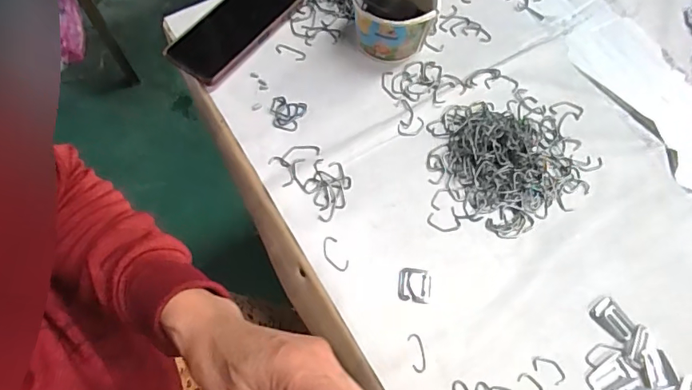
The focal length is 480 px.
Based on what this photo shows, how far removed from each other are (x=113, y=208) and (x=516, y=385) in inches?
14.64

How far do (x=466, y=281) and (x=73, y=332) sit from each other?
1.100 feet

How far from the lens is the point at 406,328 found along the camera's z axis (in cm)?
44.8

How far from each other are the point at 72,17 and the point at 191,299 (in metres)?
1.38

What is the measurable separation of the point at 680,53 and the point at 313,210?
48.1 centimetres

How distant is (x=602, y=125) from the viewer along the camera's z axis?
0.54m

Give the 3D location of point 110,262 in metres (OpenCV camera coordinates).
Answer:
(-0.159, 0.046, 0.323)

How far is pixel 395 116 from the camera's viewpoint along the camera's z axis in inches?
20.90

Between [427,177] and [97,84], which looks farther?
[97,84]

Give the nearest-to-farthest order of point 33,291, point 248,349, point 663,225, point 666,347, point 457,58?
point 248,349, point 33,291, point 666,347, point 663,225, point 457,58

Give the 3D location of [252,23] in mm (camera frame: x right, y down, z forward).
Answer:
(-123, -225, 626)

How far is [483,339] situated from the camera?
0.45m

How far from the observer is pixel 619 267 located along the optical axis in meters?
0.47

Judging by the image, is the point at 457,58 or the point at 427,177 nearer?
the point at 427,177

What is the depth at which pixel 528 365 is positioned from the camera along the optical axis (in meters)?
0.44

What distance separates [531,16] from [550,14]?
0.02 metres

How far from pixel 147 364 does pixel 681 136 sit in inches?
23.73

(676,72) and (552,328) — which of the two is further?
(676,72)

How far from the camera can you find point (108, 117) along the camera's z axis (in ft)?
4.65

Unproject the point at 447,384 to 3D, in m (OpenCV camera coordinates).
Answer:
(0.091, 0.171, 0.430)

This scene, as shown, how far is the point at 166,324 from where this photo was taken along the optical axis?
0.29 metres

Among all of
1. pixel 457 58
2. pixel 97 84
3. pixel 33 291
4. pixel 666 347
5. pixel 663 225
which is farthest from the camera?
pixel 97 84

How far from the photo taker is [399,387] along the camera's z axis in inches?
16.88
